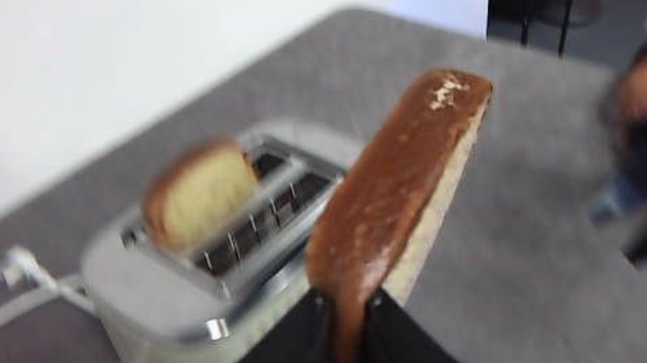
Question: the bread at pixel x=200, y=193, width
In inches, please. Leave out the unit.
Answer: 2.5

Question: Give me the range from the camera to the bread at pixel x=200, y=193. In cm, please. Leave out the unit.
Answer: 50.0

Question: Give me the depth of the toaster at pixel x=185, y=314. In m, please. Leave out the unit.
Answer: 0.431

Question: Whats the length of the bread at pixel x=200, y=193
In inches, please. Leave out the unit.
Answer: 4.0

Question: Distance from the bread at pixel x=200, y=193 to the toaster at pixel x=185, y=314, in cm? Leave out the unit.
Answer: 10.7

